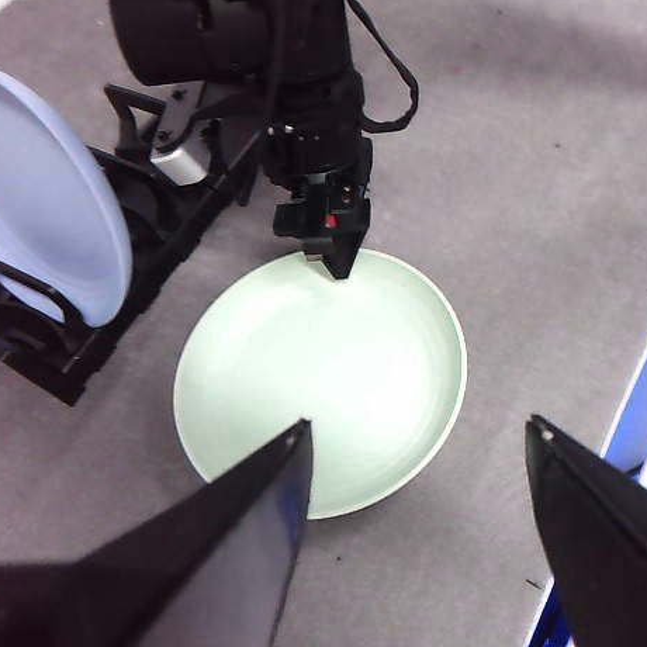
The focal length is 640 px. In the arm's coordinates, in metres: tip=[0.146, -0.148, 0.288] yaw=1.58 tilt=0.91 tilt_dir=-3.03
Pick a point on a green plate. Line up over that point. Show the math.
Green plate: pixel (327, 380)
Going straight down, the gripper lands at: (484, 608)
Gap right in the picture ≈ -0.103 m
Gap up in the picture ≈ 0.148 m
Picture right, in the arm's axes = (cos(yaw), sin(yaw)) = (cos(1.58), sin(1.58)) = (-0.009, 1.000)
Picture up, in the arm's axes = (-sin(yaw), cos(yaw)) = (-1.000, -0.009)
Move = gap right * picture right + gap up * picture up = -0.103 * (-0.009, 1.000) + 0.148 * (-1.000, -0.009) = (-0.147, -0.104) m
Target = tip + move = (0.146, -0.148) + (-0.147, -0.104) = (-0.001, -0.252) m
Length of the move = sqrt((-0.147)^2 + (-0.104)^2) = 0.180 m
Already lined up (within 0.02 m)? 0.180 >= 0.02, so no
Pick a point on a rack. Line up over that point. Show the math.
Rack: pixel (44, 353)
Going straight down, the gripper lands at: (484, 608)
Gap right in the picture ≈ -0.309 m
Gap up in the picture ≈ 0.171 m
Picture right, in the arm's axes = (cos(yaw), sin(yaw)) = (cos(1.58), sin(1.58)) = (-0.009, 1.000)
Picture up, in the arm's axes = (-sin(yaw), cos(yaw)) = (-1.000, -0.009)
Move = gap right * picture right + gap up * picture up = -0.309 * (-0.009, 1.000) + 0.171 * (-1.000, -0.009) = (-0.168, -0.311) m
Target = tip + move = (0.146, -0.148) + (-0.168, -0.311) = (-0.022, -0.459) m
Length of the move = sqrt((-0.168)^2 + (-0.311)^2) = 0.353 m
Already lined up (within 0.02 m)? 0.353 >= 0.02, so no
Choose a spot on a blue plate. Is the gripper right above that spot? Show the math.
Blue plate: pixel (30, 183)
Going straight down, the gripper lands at: (484, 608)
Gap right in the picture ≈ -0.299 m
Gap up in the picture ≈ 0.265 m
Picture right, in the arm's axes = (cos(yaw), sin(yaw)) = (cos(1.58), sin(1.58)) = (-0.009, 1.000)
Picture up, in the arm's axes = (-sin(yaw), cos(yaw)) = (-1.000, -0.009)
Move = gap right * picture right + gap up * picture up = -0.299 * (-0.009, 1.000) + 0.265 * (-1.000, -0.009) = (-0.262, -0.301) m
Target = tip + move = (0.146, -0.148) + (-0.262, -0.301) = (-0.116, -0.449) m
Length of the move = sqrt((-0.262)^2 + (-0.301)^2) = 0.399 m
Lined up (within 0.02 m)? 0.399 >= 0.02, so no
